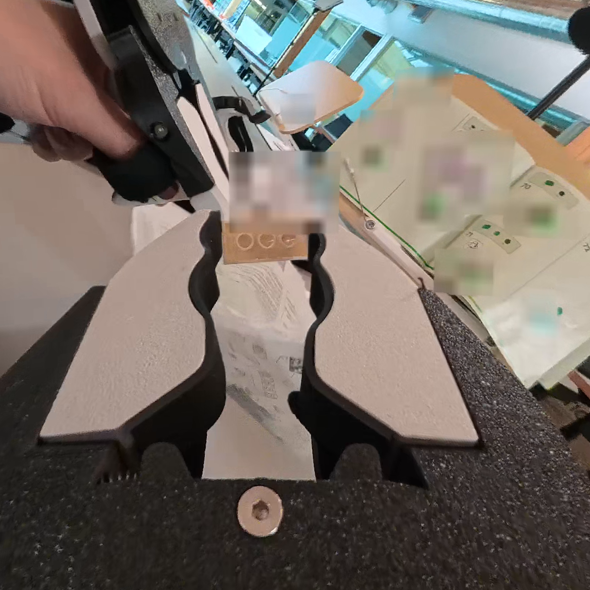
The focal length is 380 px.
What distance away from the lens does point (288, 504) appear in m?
0.05

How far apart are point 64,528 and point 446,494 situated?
5.1cm

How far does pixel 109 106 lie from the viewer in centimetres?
14.6

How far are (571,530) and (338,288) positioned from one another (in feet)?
0.18

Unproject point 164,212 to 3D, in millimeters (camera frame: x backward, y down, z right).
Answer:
(-252, -58, -92)

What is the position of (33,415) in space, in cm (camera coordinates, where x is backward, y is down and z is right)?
(-6.4, 2.0, -4.4)

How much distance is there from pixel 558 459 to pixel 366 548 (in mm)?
36

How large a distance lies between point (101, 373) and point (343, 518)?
48 millimetres

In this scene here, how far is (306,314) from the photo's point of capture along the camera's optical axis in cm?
18.0

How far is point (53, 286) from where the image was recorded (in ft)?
0.95

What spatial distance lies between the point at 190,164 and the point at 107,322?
3.94 inches

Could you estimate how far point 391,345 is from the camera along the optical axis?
3.22 inches

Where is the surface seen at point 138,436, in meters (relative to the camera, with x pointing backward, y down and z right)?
(-0.064, 0.022, -0.026)

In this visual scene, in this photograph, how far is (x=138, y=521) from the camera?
0.166ft

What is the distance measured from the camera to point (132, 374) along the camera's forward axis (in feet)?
0.23

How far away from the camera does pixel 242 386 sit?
0.844 ft

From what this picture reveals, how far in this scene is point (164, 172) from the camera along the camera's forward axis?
16.5 centimetres
